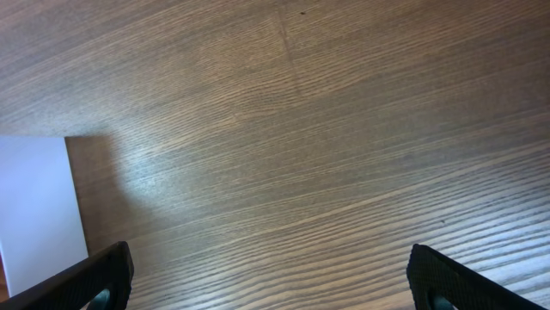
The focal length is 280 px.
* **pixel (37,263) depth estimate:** 25.1 cm
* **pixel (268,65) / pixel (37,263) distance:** 28.9 cm
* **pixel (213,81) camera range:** 30.7 cm
